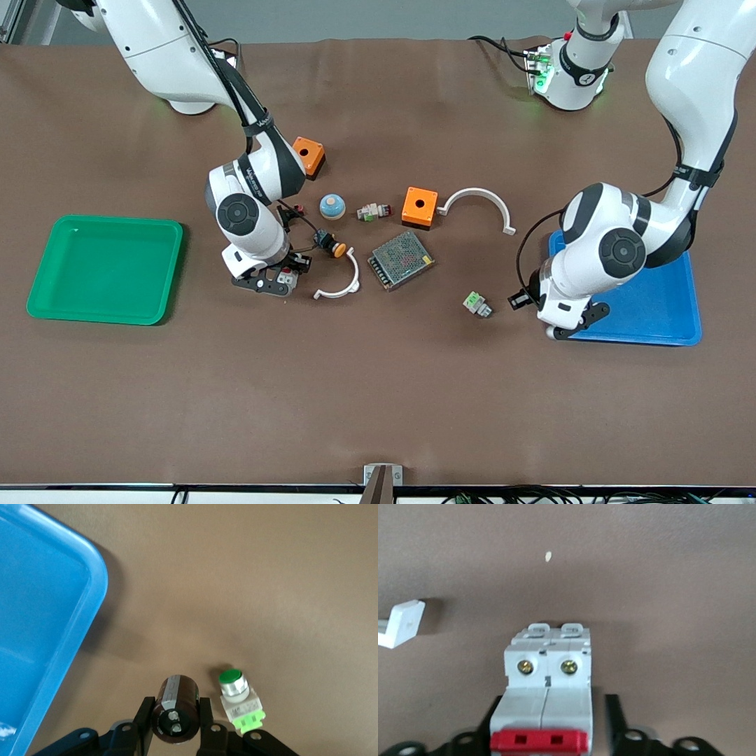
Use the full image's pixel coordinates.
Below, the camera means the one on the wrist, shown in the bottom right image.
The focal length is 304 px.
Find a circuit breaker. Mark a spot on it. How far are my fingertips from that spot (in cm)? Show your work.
Where the fingertips would meet: pixel (556, 709), depth ≈ 16.4 cm
Circuit breaker: pixel (547, 704), depth ≈ 11.2 cm
Forward = object depth - fingertip depth = 11.2 - 16.4 = -5.2 cm
Right of the fingertips ≈ 0.0 cm
Down from the fingertips ≈ -2.1 cm
Straight-line distance = sqrt(forward^2 + right^2 + down^2) = sqrt((-5.2)^2 + 0.0^2 + (-2.1)^2) = 5.6 cm
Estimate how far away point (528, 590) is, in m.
0.16
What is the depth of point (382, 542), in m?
0.16
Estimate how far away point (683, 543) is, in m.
0.15
